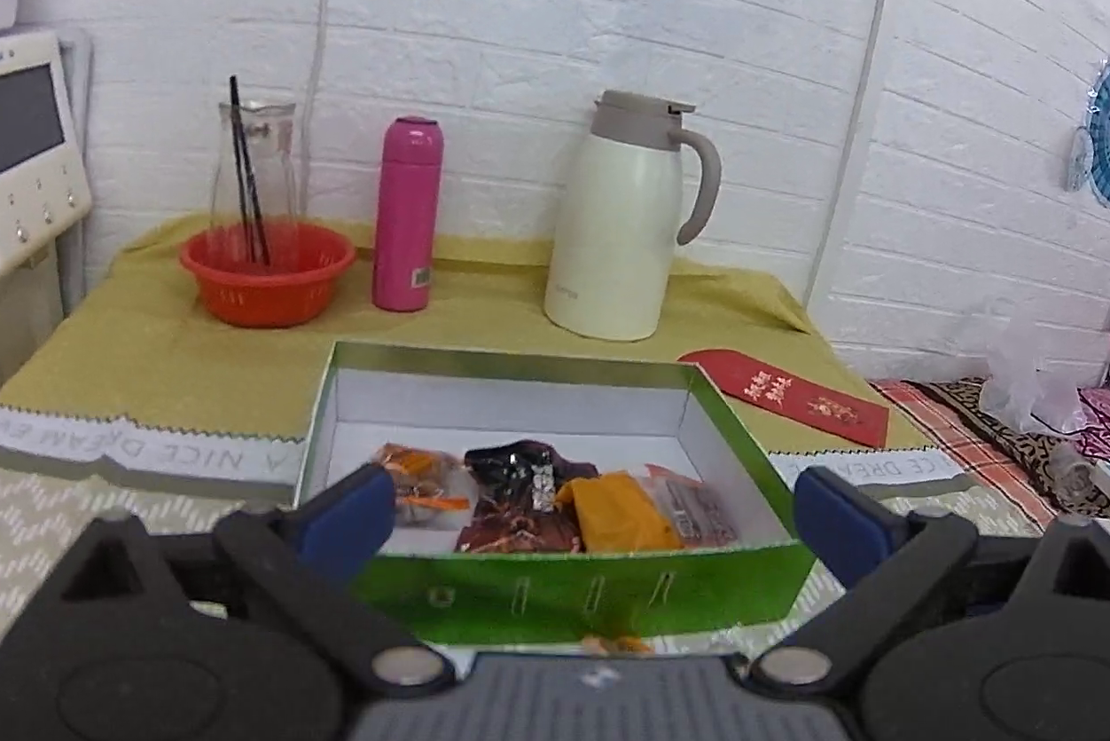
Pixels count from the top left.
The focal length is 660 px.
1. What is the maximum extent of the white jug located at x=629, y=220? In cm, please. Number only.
26.2
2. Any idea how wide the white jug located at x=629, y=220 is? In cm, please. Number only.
14.7
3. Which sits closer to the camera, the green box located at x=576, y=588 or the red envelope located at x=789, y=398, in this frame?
green box
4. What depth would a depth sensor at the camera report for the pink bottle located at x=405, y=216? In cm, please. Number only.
63.6
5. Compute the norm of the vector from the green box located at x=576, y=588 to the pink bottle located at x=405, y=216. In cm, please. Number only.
44.8
